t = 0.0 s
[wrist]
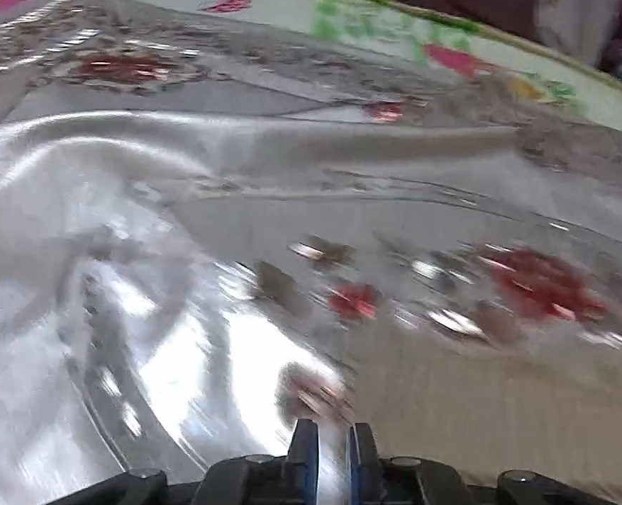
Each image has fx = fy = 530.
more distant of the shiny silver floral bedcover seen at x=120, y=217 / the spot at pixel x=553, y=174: The spot at pixel x=553, y=174
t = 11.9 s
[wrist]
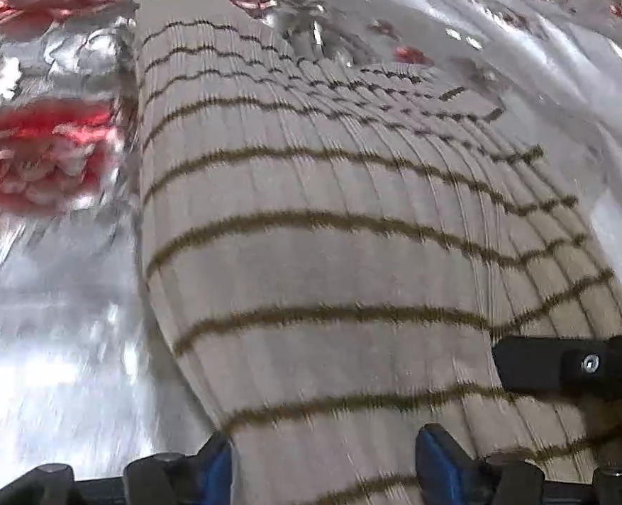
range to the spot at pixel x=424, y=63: 0.37 m
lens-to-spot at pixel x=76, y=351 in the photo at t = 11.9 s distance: 0.16 m
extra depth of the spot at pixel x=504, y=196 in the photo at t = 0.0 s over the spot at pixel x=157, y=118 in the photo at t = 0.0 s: 0.10 m
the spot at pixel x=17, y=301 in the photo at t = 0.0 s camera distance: 0.24 m
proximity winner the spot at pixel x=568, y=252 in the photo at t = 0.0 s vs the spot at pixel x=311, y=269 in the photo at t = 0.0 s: The spot at pixel x=311, y=269 in the photo at t = 0.0 s
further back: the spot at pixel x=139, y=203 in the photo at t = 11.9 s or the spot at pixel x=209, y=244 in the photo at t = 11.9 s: The spot at pixel x=139, y=203 in the photo at t = 11.9 s
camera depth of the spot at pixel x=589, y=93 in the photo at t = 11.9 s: 0.47 m
